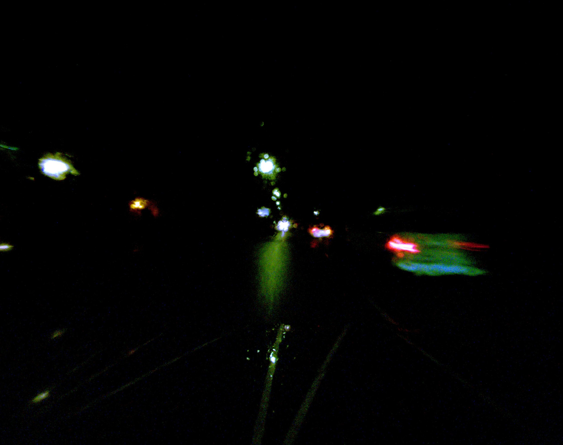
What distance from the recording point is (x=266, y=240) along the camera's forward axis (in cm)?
1790

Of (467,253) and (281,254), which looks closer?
(467,253)

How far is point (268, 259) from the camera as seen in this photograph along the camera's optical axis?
9.01 meters

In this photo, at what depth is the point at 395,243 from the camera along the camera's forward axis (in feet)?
16.7

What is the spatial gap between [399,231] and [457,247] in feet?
4.32

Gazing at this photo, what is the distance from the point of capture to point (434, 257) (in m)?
4.09

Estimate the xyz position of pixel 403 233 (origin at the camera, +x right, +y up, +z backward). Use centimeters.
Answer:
(331, -24, -539)

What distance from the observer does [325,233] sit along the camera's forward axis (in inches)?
756

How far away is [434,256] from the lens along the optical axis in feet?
13.4

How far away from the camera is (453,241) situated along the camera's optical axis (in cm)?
408

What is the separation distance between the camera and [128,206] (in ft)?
99.5

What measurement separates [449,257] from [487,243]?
0.83 meters

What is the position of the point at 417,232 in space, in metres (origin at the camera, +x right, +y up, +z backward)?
(2.95, -0.18, -4.34)

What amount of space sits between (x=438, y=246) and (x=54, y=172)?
7777mm

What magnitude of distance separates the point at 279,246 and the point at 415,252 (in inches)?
382

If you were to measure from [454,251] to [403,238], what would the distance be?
0.98 metres

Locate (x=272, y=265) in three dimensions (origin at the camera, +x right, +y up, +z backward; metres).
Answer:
(-0.41, -1.62, -7.81)

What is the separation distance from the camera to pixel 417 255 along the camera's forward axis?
14.0ft

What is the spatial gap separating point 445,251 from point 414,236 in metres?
0.60
